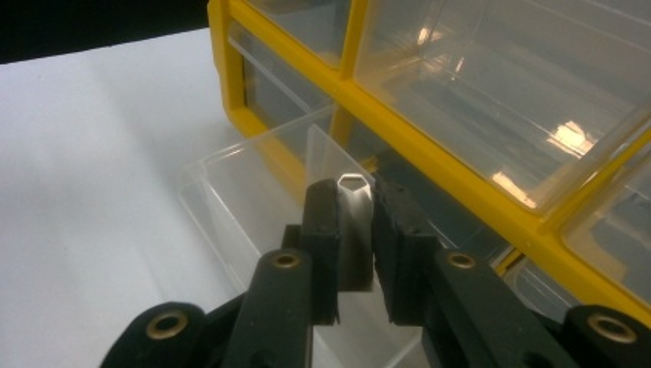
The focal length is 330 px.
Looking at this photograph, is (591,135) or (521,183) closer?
(591,135)

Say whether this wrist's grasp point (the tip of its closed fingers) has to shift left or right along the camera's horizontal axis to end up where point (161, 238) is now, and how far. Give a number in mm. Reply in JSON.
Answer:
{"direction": "left", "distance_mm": 126}

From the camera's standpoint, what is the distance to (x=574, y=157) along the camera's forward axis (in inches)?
4.62

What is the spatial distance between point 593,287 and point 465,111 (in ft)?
0.268

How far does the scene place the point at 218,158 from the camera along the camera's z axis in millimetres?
159

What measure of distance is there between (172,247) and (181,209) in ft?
0.111

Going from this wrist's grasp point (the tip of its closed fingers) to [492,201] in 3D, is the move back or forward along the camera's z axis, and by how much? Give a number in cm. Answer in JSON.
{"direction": "forward", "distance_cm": 2.7}

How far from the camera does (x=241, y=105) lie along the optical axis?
31.0 cm

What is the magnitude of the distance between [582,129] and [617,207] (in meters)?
0.029

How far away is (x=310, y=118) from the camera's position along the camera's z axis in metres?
0.187

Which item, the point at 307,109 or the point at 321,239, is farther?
the point at 307,109

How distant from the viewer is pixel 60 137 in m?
0.289

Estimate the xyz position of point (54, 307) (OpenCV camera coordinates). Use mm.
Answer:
(-164, 75, 201)

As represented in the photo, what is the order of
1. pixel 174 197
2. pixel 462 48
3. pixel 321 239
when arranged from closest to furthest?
pixel 321 239, pixel 462 48, pixel 174 197

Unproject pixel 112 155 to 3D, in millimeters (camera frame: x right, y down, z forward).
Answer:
(-181, -24, 284)

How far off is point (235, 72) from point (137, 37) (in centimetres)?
21.0

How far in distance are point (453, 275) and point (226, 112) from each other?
28.8 cm

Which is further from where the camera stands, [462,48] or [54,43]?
[54,43]

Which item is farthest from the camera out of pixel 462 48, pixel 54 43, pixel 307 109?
pixel 54 43

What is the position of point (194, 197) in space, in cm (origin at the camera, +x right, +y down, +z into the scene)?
(-10.5, 1.0, 26.7)

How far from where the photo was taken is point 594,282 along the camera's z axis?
0.120 m

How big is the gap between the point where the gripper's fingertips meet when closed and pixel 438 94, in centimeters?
7.5

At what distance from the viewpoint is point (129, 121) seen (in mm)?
312

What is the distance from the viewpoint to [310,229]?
76 mm

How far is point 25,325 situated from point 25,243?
0.061 m

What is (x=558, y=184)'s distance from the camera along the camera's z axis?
0.125m

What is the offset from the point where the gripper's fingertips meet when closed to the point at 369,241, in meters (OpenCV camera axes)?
(0.004, 0.010, -0.018)
